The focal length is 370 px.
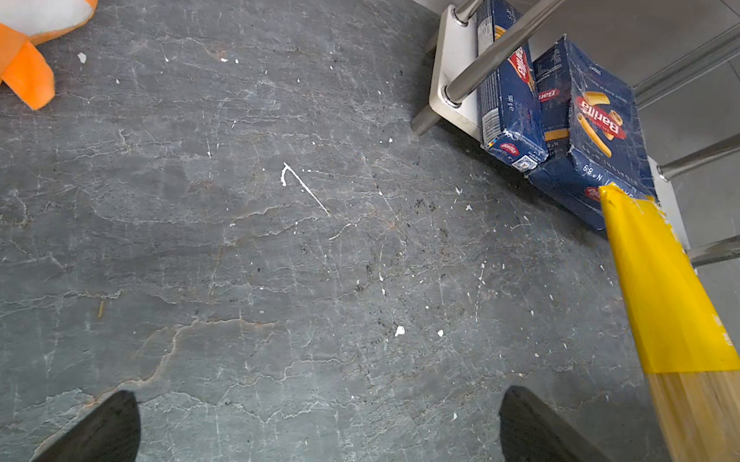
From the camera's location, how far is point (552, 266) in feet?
1.827

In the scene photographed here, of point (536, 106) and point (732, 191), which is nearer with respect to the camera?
point (536, 106)

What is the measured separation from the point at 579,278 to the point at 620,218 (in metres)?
0.228

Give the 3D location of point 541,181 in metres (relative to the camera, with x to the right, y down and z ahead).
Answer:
(0.199, -0.057, 0.468)

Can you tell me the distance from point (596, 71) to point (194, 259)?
0.565 metres

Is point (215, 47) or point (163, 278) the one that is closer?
point (163, 278)

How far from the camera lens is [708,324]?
1.105 ft

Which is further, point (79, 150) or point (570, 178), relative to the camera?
point (570, 178)

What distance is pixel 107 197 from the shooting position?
0.269 meters

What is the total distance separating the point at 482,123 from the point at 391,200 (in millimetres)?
139

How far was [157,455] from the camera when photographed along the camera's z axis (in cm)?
24.2

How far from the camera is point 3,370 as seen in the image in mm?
209

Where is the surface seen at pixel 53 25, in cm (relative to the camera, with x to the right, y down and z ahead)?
(-24.3, -14.7, 24.6)

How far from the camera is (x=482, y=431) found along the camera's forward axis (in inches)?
15.64

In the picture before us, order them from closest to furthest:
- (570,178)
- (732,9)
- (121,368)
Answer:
(121,368) → (570,178) → (732,9)

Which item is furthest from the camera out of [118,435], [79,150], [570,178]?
[570,178]

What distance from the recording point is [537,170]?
45.8 cm

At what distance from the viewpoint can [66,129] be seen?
10.47 inches

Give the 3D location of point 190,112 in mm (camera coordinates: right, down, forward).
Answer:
(-173, -107, 330)

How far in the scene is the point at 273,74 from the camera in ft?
1.308

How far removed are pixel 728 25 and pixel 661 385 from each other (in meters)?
0.758

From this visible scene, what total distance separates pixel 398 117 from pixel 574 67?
23.6 centimetres

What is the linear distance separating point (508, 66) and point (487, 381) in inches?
13.51
